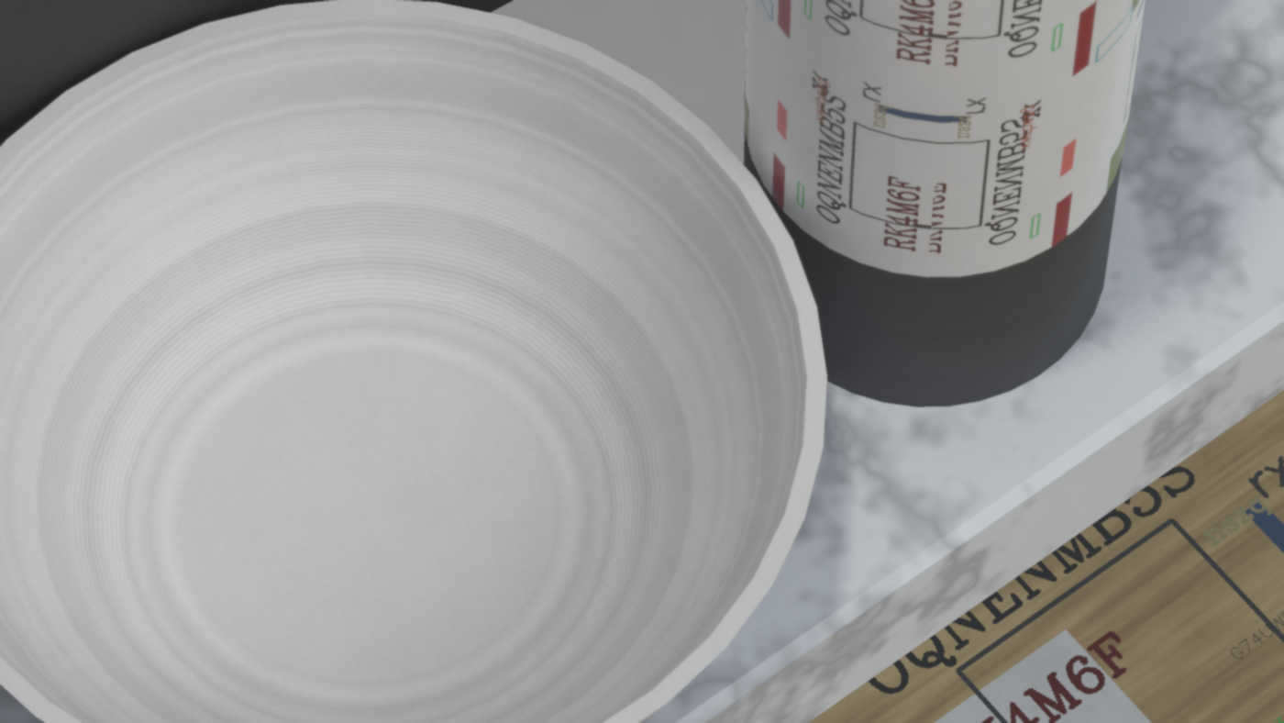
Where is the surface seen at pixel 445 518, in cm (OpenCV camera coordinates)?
(-3.1, 2.5, 78.5)

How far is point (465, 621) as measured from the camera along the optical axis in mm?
775

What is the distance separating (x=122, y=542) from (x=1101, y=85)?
171mm

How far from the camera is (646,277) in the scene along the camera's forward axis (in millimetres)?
788

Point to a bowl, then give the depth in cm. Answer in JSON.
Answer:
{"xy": [388, 380], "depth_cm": 79.8}

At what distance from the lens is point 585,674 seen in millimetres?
761

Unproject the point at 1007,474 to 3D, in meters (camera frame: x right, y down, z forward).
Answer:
(0.058, 0.018, 0.793)

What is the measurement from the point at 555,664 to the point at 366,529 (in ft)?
0.130

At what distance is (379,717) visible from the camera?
2.513 ft

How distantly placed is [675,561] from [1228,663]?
2.663 feet

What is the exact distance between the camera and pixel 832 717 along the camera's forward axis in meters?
1.548

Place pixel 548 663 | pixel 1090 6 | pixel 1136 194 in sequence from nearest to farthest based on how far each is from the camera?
pixel 1090 6, pixel 548 663, pixel 1136 194

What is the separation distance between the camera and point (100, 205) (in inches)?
30.99

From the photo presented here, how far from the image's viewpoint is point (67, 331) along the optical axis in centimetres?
78.6

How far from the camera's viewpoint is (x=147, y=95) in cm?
78.4

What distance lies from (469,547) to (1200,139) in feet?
0.472

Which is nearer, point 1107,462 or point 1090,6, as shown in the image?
point 1090,6
